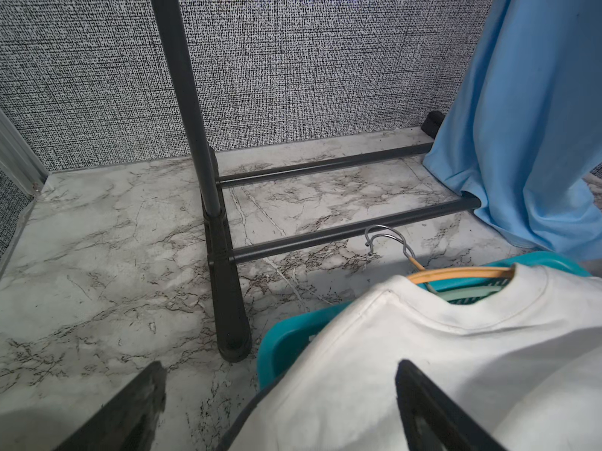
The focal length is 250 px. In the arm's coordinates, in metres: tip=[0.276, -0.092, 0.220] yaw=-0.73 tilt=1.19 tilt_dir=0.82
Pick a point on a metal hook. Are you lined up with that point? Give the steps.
Metal hook: at (408, 249)
Spot straight below the gripper: (269, 405)
Gap right in the image ≈ 0.218 m
Gap up in the image ≈ 0.210 m
Image right, in the arm's axes = (cos(yaw), sin(yaw)) = (cos(-0.73), sin(-0.73)) = (0.745, -0.667)
Image up, in the arm's axes = (-sin(yaw), cos(yaw)) = (0.667, 0.745)
Move = gap right × image right + gap up × image up = 0.218 × (0.745, -0.667) + 0.210 × (0.667, 0.745) = (0.302, 0.011) m
New position = tip + move = (0.276, -0.092) + (0.302, 0.011) = (0.578, -0.081) m
Length of the move = √(0.302² + 0.011²) = 0.302 m
Lined up (within 0.02 m)? 0.302 ≥ 0.02, so no
